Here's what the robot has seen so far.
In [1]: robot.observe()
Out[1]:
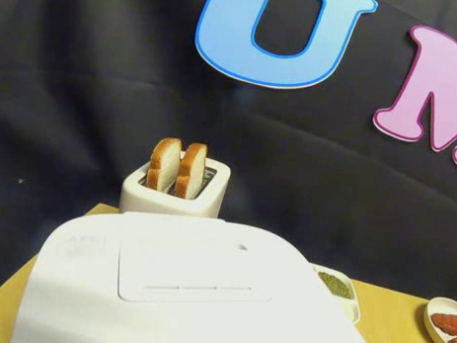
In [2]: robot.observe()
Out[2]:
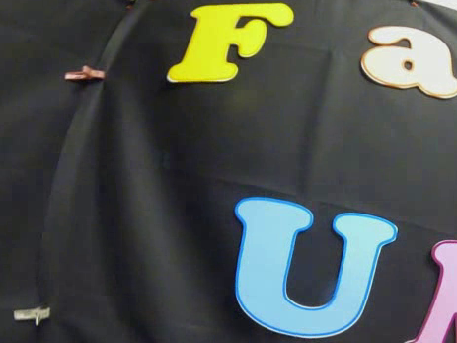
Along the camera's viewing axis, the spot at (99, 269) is 28.2 inches out.
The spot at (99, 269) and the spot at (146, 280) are 5.9 inches apart.
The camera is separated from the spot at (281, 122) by 26.7 inches.
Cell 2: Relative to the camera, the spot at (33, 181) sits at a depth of 27.7 inches.
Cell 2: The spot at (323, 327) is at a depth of 21.0 inches.
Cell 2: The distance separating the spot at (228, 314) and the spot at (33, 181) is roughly 24.1 inches.
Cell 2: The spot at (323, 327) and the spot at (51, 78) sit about 38.1 inches from each other.
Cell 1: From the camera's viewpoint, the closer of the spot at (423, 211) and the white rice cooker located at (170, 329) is the white rice cooker located at (170, 329).
